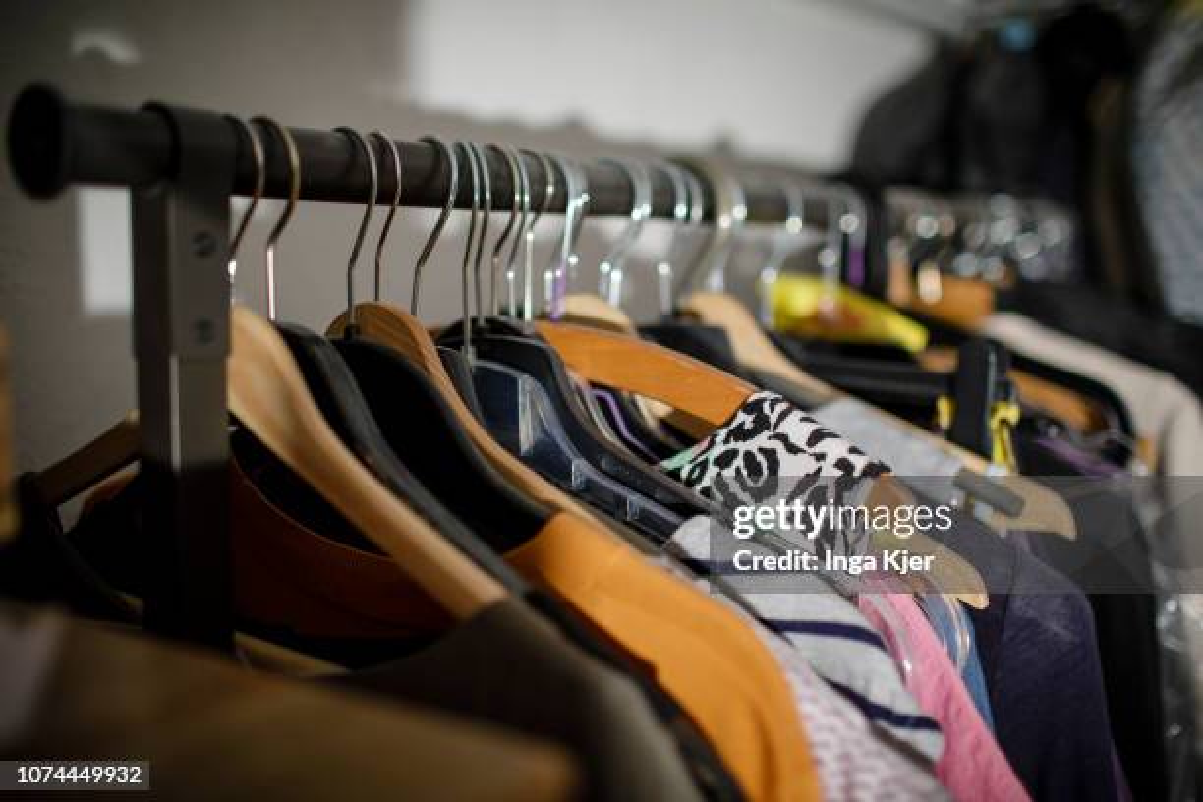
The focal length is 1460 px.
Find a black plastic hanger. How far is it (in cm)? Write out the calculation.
Position in the image: (433, 429)
Edges: (374, 134), (500, 547)
Apparent span = √((500 - 374)² + (547 - 134)²) = 432 px
Physical span ≈ 22.7 cm
Distance from the camera = focal length · physical span / apparent span = 1460 · 22.7 / 432 = 76.7 cm
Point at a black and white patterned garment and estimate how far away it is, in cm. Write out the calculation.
Position in the image: (779, 464)
Edges: (661, 462), (867, 488)
Apparent span = √((867 - 661)² + (488 - 462)²) = 208 px
Physical span ≈ 12.0 cm
Distance from the camera = focal length · physical span / apparent span = 1460 · 12.0 / 208 = 84.2 cm
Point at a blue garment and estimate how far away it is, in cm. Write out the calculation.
Position in the image: (952, 649)
Edges: (930, 594), (993, 728)
Apparent span = √((993 - 930)² + (728 - 594)²) = 148 px
Physical span ≈ 8.3 cm
Distance from the camera = focal length · physical span / apparent span = 1460 · 8.3 / 148 = 81.9 cm
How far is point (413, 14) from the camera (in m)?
1.209
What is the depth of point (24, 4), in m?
0.972
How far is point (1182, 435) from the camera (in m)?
1.169
